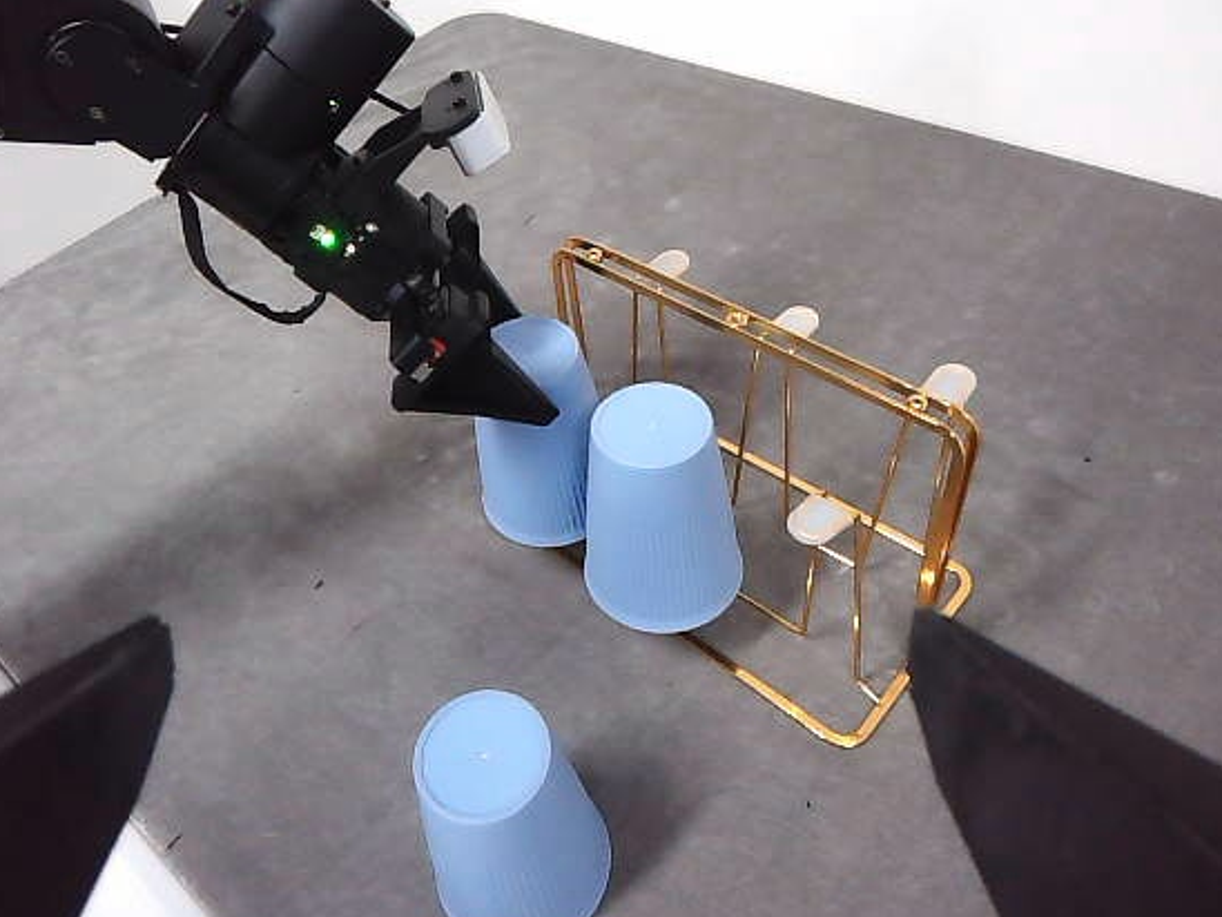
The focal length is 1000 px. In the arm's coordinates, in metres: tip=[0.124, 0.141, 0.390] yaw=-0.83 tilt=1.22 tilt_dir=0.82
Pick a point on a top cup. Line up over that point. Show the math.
Top cup: pixel (534, 465)
Going straight down, the gripper lands: below the image
Error right in the image ~ -0.053 m
Error up in the image ~ 0.291 m
Image right, in the arm's axes = (cos(yaw), sin(yaw)) = (cos(-0.83), sin(-0.83)) = (0.675, -0.738)
Image up, in the arm's axes = (-sin(yaw), cos(yaw)) = (0.738, 0.675)
Move = error right * image right + error up * image up = -0.053 * (0.675, -0.738) + 0.291 * (0.738, 0.675) = (0.179, 0.236) m
Target = tip + move = (0.124, 0.141) + (0.179, 0.236) = (0.303, 0.377) m
Distance to move = sqrt(0.179**2 + 0.236**2) = 0.296 m
Lined up before the move (within 0.02 m)? 0.296 >= 0.02, so no
